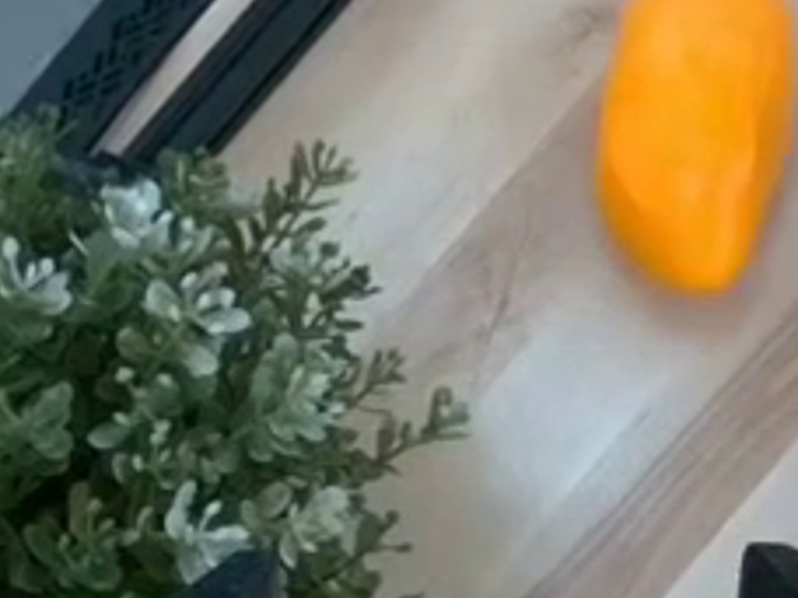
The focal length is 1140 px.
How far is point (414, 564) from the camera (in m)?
0.382
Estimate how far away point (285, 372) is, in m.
0.226
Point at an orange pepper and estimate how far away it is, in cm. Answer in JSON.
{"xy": [698, 96], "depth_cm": 34.2}
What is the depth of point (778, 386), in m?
0.368
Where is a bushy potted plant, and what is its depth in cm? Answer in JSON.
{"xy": [22, 389], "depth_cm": 20.7}
